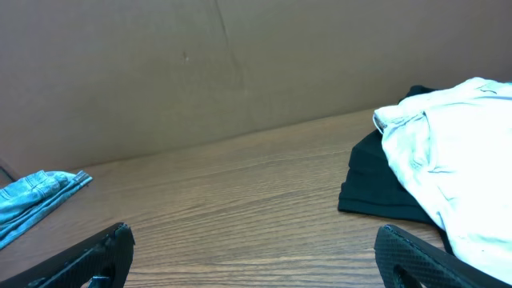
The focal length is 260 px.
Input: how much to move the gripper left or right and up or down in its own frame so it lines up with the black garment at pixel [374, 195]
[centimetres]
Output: Move the gripper 15.5 cm to the right and 13.1 cm down.
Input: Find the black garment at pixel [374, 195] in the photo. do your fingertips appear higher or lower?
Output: In the photo, the fingertips appear lower than the black garment at pixel [374, 195].
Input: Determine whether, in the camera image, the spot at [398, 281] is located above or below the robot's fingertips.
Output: The spot at [398, 281] appears below the robot's fingertips in the camera image.
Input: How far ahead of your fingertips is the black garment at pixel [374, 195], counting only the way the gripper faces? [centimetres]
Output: 20.8 cm in the pointing direction.
